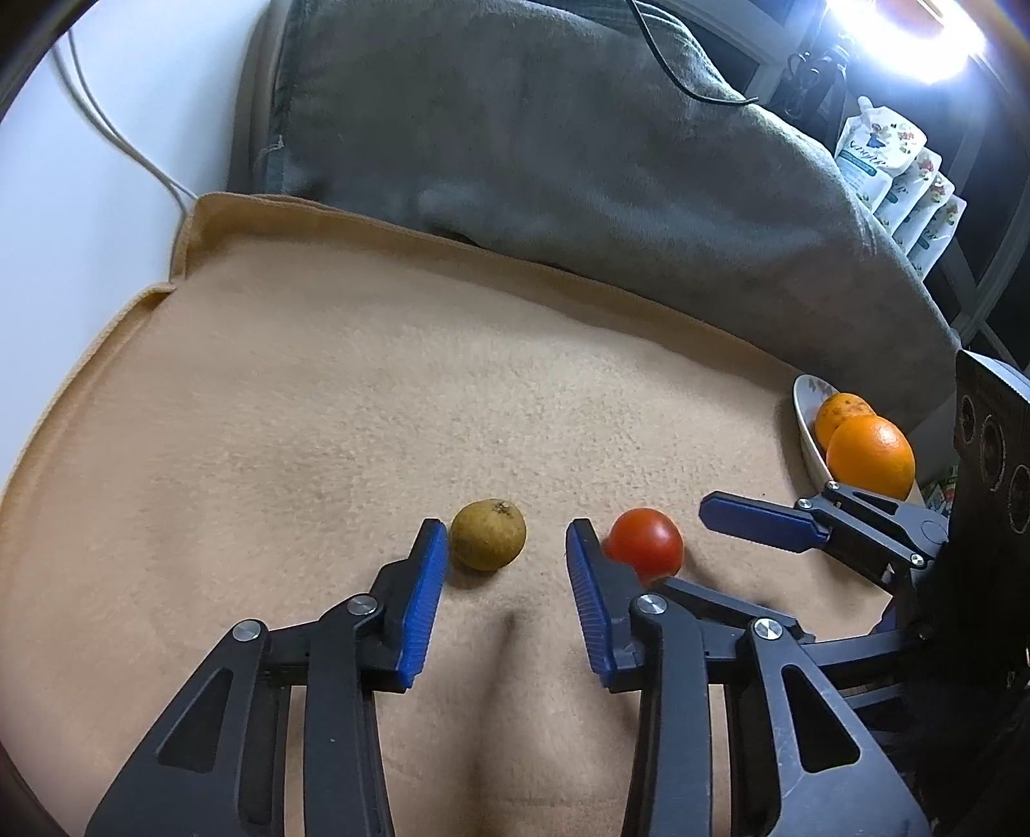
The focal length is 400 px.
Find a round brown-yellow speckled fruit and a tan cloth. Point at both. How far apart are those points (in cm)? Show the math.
Round brown-yellow speckled fruit: at (488, 530), depth ≈ 12.3 cm
Tan cloth: at (334, 379), depth ≈ 16.1 cm
Difference in the image plane ≈ 8.8 cm
Depth difference = 16.1 - 12.3 = 3.8 cm
Total distance = sqrt(difference in the image plane^2 + depth difference^2) = sqrt(8.8^2 + 3.8^2) = 9.6 cm
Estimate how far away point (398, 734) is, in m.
0.089
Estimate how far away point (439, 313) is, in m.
0.205
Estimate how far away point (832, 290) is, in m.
0.224
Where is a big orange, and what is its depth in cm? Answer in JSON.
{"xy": [838, 408], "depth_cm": 23.3}
